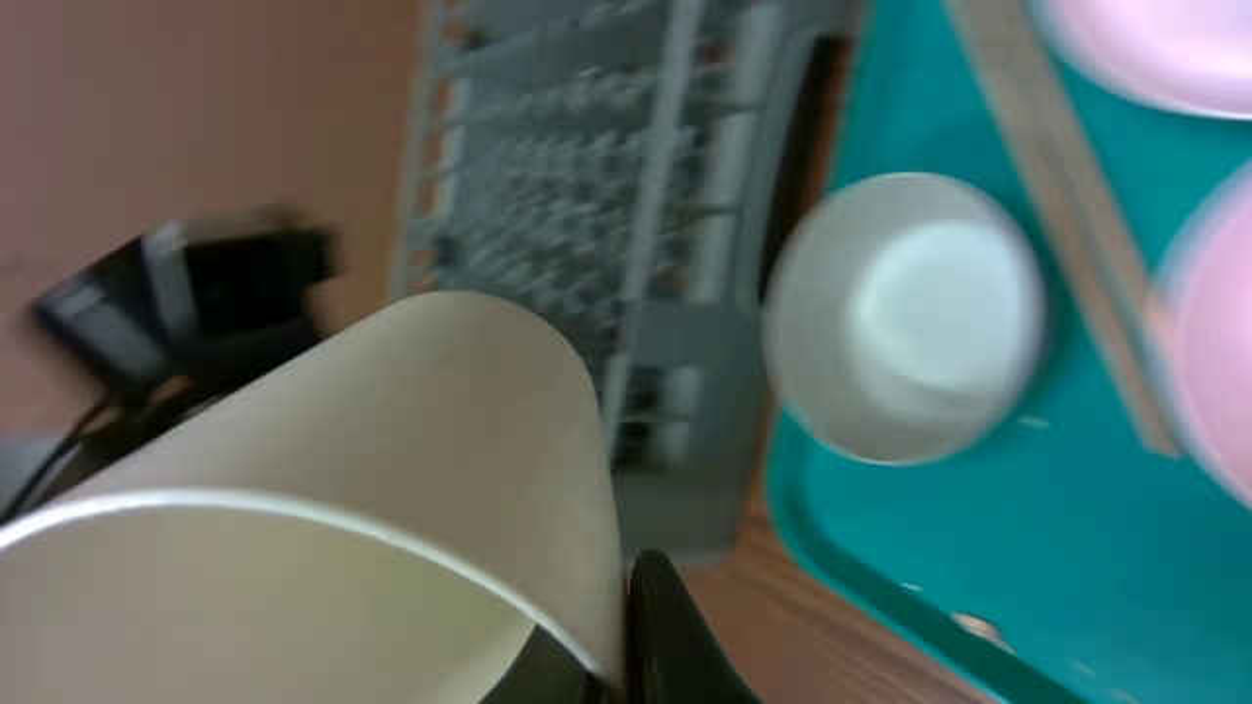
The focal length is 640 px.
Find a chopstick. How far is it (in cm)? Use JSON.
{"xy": [1031, 108], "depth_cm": 26.2}
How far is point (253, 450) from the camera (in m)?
0.066
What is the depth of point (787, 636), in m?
0.359
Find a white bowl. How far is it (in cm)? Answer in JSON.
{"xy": [906, 286], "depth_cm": 30.3}
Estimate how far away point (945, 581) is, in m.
0.282
